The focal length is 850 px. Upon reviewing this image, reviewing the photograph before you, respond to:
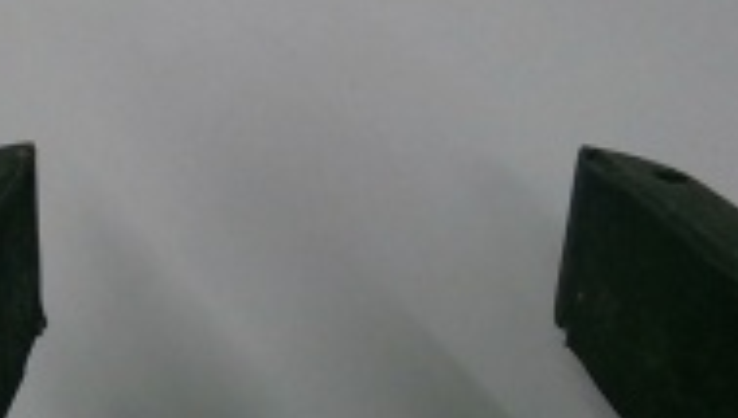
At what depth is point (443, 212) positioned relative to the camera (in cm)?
13.7

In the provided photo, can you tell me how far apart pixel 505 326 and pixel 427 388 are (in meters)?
0.015

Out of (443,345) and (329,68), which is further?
(329,68)

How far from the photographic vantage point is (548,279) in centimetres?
13.2

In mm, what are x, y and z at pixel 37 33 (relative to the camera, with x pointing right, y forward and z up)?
(-63, 152, 33)

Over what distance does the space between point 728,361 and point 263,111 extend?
0.088 metres

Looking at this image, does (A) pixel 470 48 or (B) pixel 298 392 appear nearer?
(B) pixel 298 392

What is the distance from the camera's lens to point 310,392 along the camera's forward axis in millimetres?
122

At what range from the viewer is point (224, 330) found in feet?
0.411

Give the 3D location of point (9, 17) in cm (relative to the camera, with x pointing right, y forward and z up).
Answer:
(-7.0, 15.4, 3.7)

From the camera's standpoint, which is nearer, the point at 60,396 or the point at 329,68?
the point at 60,396

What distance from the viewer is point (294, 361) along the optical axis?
0.406 ft

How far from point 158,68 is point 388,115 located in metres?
0.042

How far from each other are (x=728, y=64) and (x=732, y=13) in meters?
0.012

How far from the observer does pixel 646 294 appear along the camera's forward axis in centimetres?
8.7

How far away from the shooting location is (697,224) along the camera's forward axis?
0.082m

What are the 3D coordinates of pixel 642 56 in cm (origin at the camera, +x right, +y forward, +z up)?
(4.6, 15.4, 2.6)

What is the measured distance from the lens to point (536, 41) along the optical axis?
6.10 inches

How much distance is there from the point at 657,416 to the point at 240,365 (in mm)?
58

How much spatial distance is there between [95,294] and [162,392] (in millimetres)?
19

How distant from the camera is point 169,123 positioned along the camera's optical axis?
143mm
